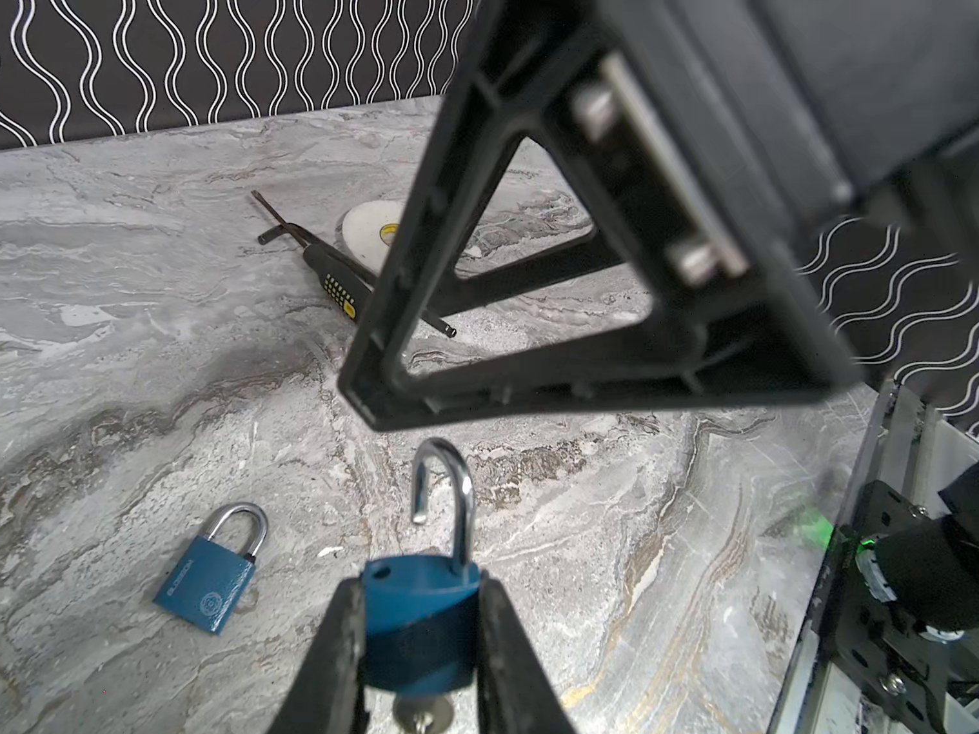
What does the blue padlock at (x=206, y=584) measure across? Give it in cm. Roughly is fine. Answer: 4cm.
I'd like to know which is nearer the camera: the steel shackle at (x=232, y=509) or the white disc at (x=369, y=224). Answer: The steel shackle.
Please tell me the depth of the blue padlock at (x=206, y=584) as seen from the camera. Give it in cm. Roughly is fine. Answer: 23cm.
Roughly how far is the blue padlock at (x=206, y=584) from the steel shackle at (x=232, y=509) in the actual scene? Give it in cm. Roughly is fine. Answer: 4cm.
